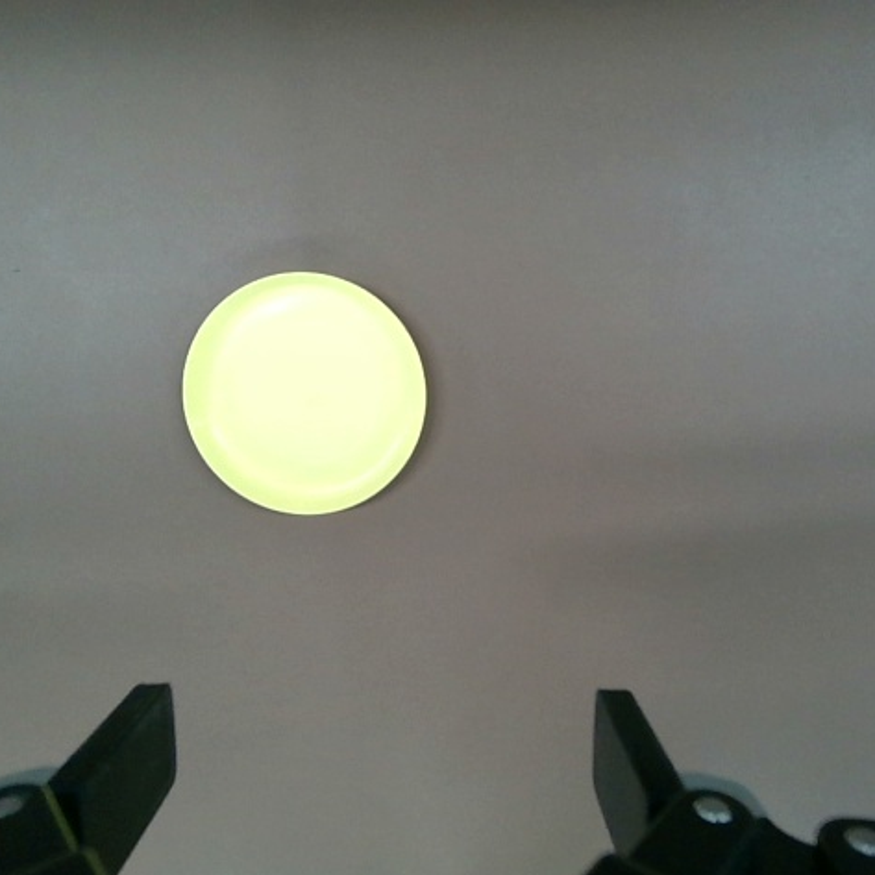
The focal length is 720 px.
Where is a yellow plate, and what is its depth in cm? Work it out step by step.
Position in the image: (304, 393)
Opposite edges: (182, 394), (426, 394)
Apparent span = 426 - 182 = 244 px
Actual span ≈ 18.7 cm
Distance from the camera = focal length · actual span / apparent span = 720 · 18.7 / 244 = 55.2 cm
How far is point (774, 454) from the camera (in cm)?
56.7
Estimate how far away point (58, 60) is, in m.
0.523
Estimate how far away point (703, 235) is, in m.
0.542
